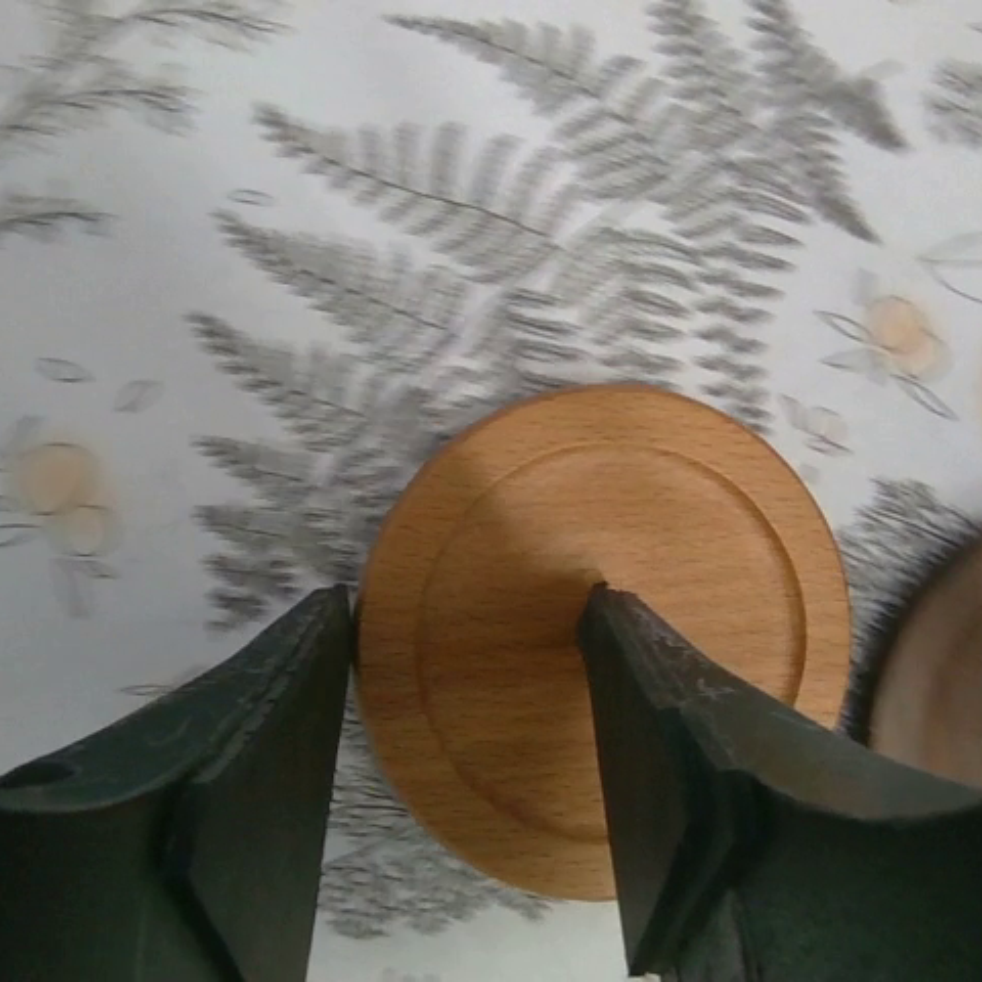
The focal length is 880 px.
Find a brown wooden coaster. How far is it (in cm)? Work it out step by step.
Position in the image: (612, 485)
Opposite edges: (391, 779), (788, 467)
Size in the image = √((788 - 391)² + (779 - 467)²) = 505 px
Physical size ≈ 8.9 cm
Depth = focal length × physical size / size in the image = 880 × 8.9 / 505 = 15.5 cm
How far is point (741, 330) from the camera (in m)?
0.164
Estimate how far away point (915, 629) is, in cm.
16.5
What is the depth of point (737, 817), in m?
0.072
